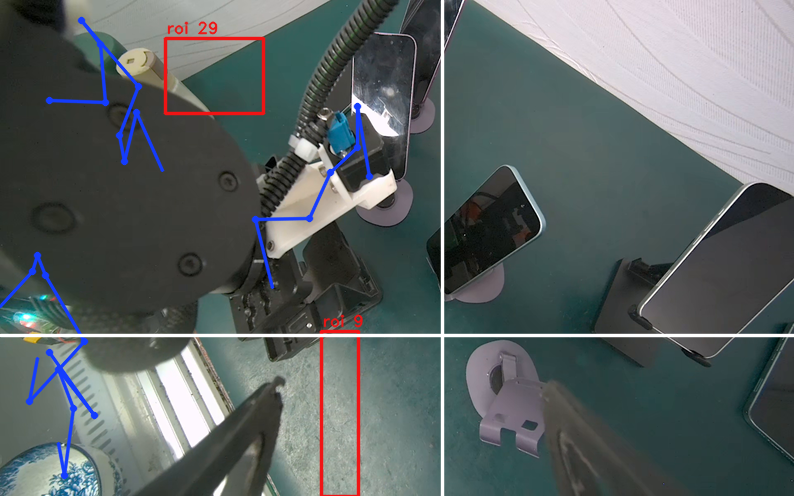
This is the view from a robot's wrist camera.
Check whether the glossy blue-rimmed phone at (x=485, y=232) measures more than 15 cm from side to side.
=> Nope.
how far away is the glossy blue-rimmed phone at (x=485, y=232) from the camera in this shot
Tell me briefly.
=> Somewhere near 27.7 cm.
